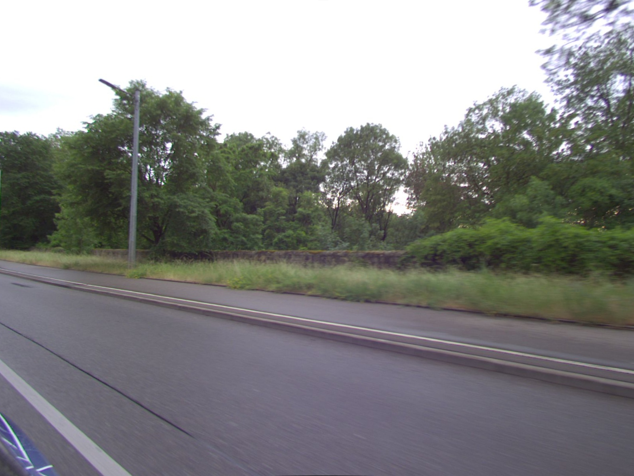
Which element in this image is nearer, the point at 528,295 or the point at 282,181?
the point at 528,295

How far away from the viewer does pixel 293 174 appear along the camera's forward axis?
4213 cm

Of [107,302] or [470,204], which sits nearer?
[107,302]

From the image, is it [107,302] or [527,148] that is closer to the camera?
[107,302]

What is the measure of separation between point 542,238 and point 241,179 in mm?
29676

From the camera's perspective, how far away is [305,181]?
41.0 m

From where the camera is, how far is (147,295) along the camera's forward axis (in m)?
10.9

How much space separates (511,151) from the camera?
24.4m

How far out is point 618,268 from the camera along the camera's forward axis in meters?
9.65

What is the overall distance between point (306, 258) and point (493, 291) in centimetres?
1064

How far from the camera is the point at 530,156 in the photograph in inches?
877

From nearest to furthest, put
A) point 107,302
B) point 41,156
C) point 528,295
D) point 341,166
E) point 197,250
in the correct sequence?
point 528,295 → point 107,302 → point 197,250 → point 341,166 → point 41,156

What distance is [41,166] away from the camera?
48.4 metres

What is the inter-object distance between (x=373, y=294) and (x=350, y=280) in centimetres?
129

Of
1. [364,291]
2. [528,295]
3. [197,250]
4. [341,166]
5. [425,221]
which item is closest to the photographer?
[528,295]

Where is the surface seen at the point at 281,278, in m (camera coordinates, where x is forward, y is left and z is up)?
(11.72, 1.03, -1.17)

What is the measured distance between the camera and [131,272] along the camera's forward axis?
17.5 meters

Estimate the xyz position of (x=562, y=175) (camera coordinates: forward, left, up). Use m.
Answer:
(21.84, -13.80, 3.37)

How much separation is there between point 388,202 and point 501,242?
45.5 m

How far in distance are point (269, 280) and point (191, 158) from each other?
13.7 meters

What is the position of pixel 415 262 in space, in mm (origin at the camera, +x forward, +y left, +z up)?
(13944, -3512, -858)

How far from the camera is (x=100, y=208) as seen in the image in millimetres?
24404

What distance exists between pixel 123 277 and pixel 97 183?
9100mm
